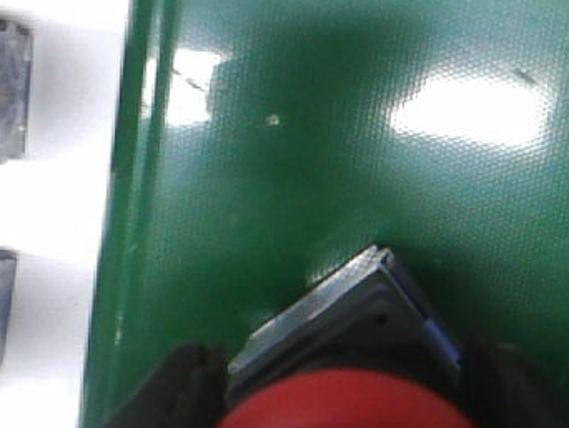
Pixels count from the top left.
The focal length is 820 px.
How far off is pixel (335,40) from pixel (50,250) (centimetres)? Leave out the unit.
11.9

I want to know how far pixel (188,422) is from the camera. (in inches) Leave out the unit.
3.6

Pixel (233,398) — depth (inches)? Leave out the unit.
4.9

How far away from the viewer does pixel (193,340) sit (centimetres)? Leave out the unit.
16.4

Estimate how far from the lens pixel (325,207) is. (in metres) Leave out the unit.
0.158

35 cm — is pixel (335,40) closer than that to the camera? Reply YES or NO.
YES

